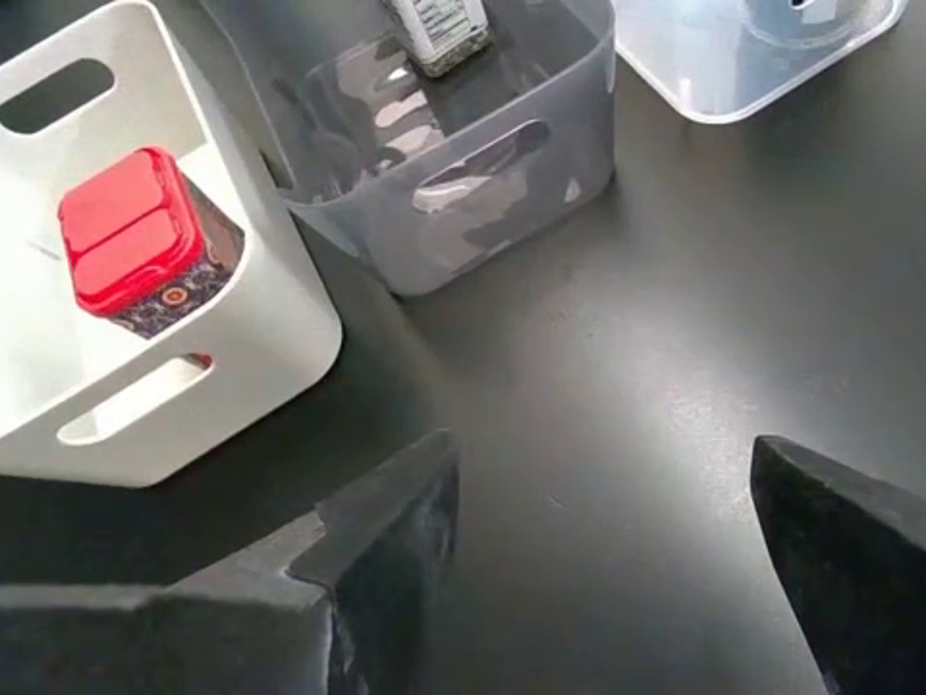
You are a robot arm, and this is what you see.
sideways + vertical offset from gripper axis to the grey translucent bin seen at column 436, row 165
Report lengths in cm. Format: JSON Positive means right and up.
Answer:
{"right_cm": -5.1, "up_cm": 4.1}
teleop check: sideways distance from claw to the white bin seen at column 72, row 408, in cm? Format: JSON Use signs: + is right.
Answer:
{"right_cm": -17.3}
Work out how far the grey translucent bin seen at column 436, row 165 is from the camera's viewpoint. Report lengths in cm. Format: JSON
Answer:
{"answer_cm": 21.9}
